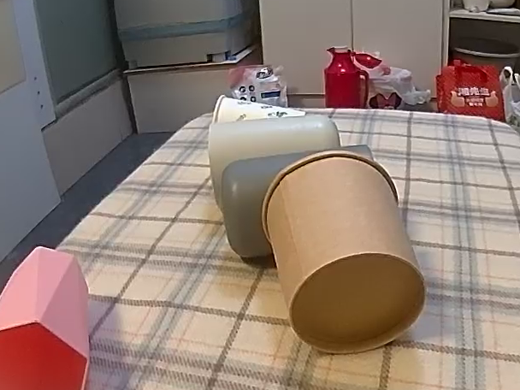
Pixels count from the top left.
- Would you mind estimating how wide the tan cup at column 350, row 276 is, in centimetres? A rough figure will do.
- 7 cm or so.
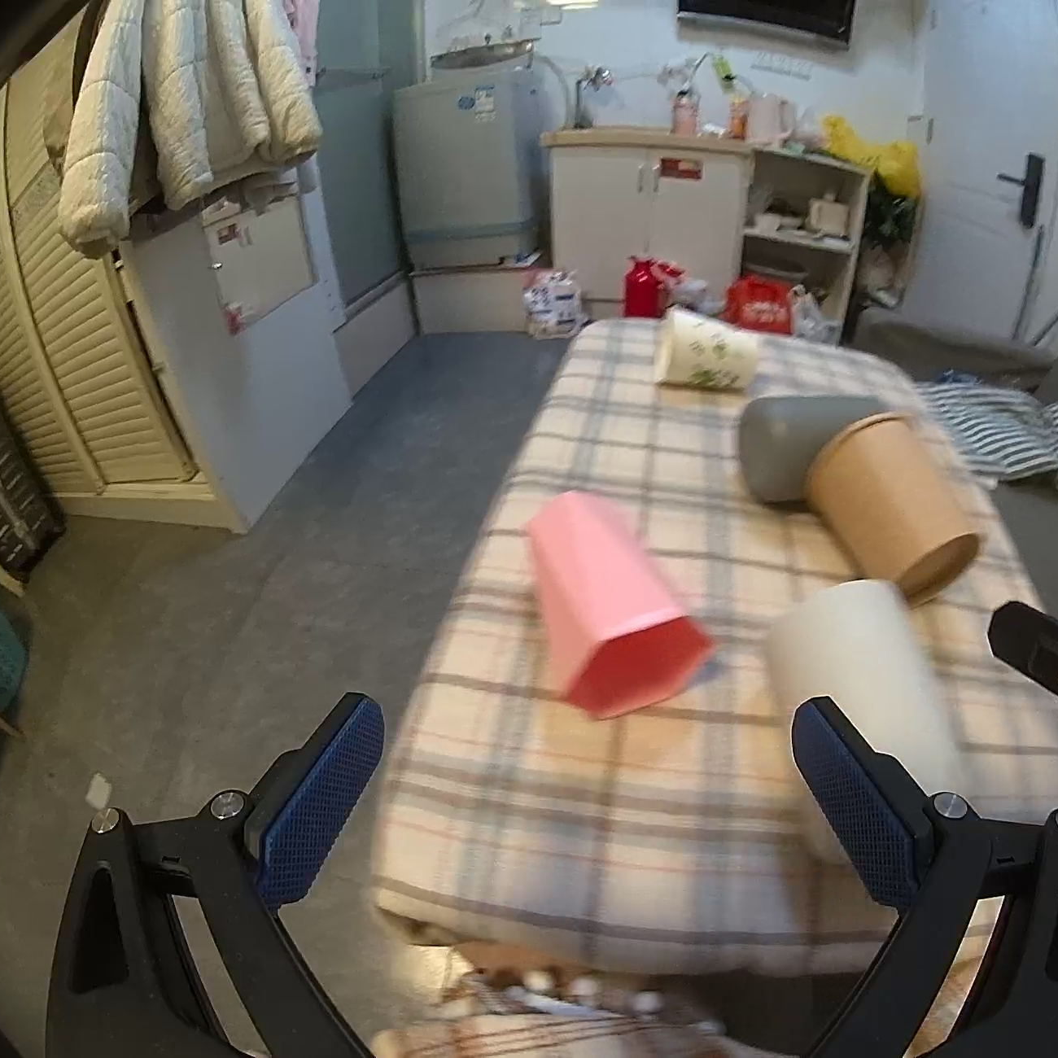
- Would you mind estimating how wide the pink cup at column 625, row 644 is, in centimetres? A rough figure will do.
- 5 cm or so.
